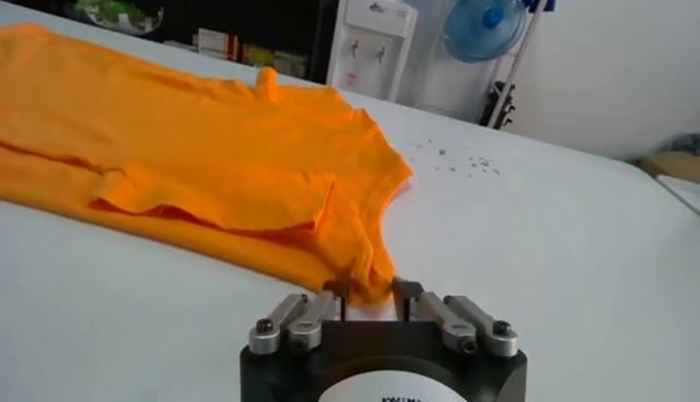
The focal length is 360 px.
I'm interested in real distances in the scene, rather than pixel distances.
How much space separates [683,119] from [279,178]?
2.279 m

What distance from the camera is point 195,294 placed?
20.3 centimetres

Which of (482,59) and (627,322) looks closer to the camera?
(627,322)

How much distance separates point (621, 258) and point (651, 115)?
1.963 m

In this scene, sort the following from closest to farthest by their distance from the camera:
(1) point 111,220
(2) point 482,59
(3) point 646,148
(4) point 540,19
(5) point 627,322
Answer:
1. (1) point 111,220
2. (5) point 627,322
3. (2) point 482,59
4. (4) point 540,19
5. (3) point 646,148

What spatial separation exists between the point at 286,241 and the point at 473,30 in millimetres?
1310

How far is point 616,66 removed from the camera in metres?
1.679

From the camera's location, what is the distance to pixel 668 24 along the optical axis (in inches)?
61.90

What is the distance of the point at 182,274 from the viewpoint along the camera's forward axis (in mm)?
212

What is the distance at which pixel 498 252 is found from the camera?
29.8cm

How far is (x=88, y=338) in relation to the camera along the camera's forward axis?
0.556 ft

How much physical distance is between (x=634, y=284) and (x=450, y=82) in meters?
1.651

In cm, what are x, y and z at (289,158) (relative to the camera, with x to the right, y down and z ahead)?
(-6.4, -4.3, 35.5)

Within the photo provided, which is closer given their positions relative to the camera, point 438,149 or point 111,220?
point 111,220

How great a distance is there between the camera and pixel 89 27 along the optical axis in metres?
0.572

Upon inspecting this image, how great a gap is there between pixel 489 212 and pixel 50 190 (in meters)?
0.359

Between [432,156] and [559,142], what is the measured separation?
1.800 metres

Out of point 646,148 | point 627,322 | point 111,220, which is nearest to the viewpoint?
point 111,220

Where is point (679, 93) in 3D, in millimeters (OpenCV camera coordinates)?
(1565, -525, 1711)

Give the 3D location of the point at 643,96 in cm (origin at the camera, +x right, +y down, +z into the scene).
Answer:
(141.5, -51.7, 173.5)

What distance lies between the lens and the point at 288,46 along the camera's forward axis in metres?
1.769

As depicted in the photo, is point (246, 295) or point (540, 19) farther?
point (540, 19)

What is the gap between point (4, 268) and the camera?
190 mm
